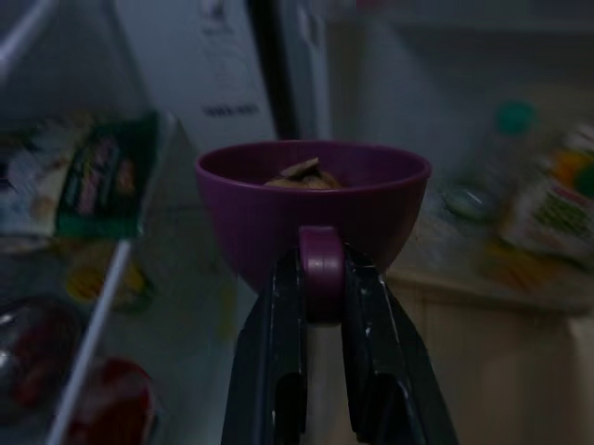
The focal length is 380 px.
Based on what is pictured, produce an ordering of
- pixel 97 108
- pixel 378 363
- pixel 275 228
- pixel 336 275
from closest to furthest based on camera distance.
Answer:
pixel 378 363 → pixel 336 275 → pixel 275 228 → pixel 97 108

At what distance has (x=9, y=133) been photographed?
366mm

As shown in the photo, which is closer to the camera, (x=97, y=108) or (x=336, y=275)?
(x=336, y=275)

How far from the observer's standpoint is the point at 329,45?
34.5 centimetres

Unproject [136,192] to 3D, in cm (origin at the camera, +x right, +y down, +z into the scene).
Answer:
(-15.6, -2.6, 35.2)

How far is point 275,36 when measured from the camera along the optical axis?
0.345 meters

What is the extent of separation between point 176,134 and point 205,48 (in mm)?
128

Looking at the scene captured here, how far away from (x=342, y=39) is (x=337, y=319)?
0.304 meters

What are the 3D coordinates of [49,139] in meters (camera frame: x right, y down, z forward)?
(-0.250, -0.079, 0.367)

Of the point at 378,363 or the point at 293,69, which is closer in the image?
the point at 378,363

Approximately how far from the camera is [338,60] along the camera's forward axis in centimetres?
35.7

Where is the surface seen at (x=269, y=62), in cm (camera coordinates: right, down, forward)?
(-3.2, -15.4, 36.6)

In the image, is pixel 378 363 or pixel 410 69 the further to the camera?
pixel 410 69

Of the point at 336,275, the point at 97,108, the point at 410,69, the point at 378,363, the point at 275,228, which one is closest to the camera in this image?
the point at 378,363

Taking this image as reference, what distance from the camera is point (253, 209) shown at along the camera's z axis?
0.378 ft

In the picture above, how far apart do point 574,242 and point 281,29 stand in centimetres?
33.5

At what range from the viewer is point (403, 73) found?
0.335 meters

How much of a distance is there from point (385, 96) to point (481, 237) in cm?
19.8

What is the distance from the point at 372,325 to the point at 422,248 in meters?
0.422

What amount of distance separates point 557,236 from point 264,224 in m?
0.341

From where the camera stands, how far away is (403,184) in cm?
11.9

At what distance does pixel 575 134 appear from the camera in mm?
292

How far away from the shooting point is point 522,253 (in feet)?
1.272
